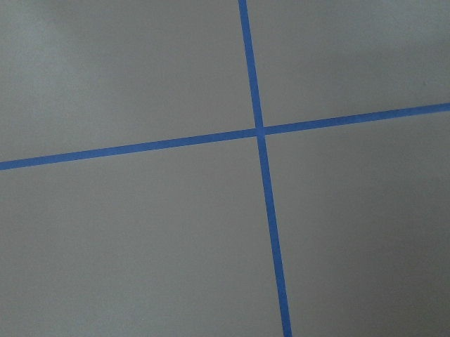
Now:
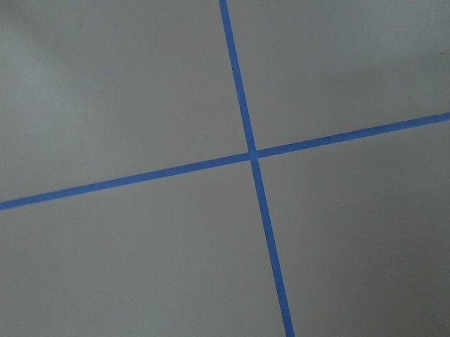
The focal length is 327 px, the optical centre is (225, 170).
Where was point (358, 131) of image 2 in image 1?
[368, 114]
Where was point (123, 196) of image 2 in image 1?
[124, 165]
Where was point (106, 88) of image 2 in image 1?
[112, 52]
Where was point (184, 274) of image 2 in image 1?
[182, 248]
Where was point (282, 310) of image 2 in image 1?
[278, 289]
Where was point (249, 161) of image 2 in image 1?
[255, 138]
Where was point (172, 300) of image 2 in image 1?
[169, 272]
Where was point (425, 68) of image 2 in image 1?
[441, 54]
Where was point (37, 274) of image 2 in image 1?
[32, 239]
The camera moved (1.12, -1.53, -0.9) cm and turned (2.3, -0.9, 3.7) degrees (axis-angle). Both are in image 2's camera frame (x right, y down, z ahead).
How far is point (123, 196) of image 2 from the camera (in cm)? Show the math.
Match in image 1: (124, 165)
Lens distortion: small
Without the rotation = (124, 165) rotated by (-2.3, 0.9, -3.7) degrees = (130, 184)
Shift in y = 184 - 196 = -12 px
Pixels from centre = 184 - 170 = 14 px
Depth = (focal length * move down - pixels from centre * move ahead) / shift = (327 * (-1.53) - 14 * (-0.9)) / (-12) = (-500.31 - (-12.6)) / (-12) = -487.71 / (-12) = 40.6 cm
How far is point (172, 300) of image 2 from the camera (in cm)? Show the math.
Match in image 1: (169, 272)
Lens distortion: small
Without the rotation = (169, 272) rotated by (-2.3, 0.9, -3.7) degrees = (181, 290)
Shift in y = 290 - 300 = -10 px
Pixels from centre = 290 - 170 = 120 px
Depth = (focal length * move down - pixels from centre * move ahead) / shift = (327 * (-1.53) - 120 * (-0.9)) / (-10) = (-500.31 - (-108)) / (-10) = -392.31 / (-10) = 39.2 cm
